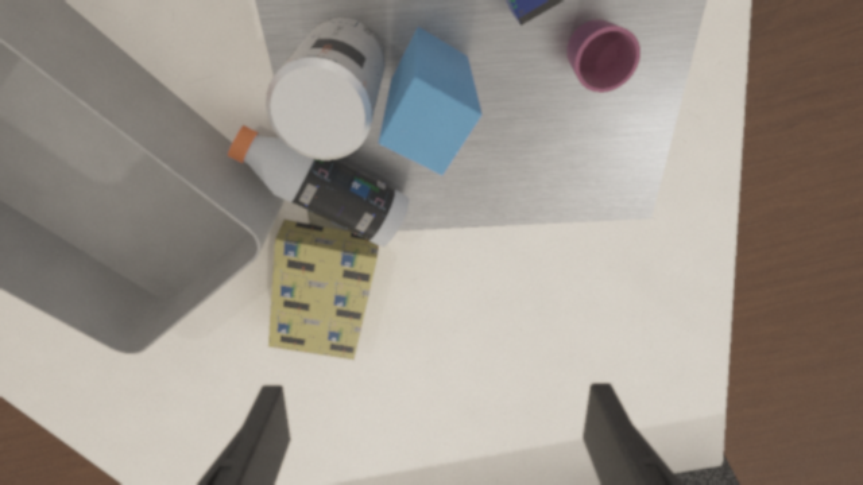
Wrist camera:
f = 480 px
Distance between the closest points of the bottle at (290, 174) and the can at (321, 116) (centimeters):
4.2
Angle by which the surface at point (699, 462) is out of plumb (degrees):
88
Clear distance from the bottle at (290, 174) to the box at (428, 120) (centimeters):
8.1
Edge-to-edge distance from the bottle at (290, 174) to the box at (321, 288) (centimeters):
1.5
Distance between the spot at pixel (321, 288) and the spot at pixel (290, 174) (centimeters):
14.2
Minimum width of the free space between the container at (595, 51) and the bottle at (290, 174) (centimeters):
17.7
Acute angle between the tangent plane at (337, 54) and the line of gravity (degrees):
0
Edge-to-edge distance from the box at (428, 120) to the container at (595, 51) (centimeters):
7.8
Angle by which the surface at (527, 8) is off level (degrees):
0
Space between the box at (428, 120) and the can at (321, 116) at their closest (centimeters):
0.7
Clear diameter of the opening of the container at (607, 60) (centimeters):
4.2
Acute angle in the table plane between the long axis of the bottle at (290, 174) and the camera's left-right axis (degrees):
32
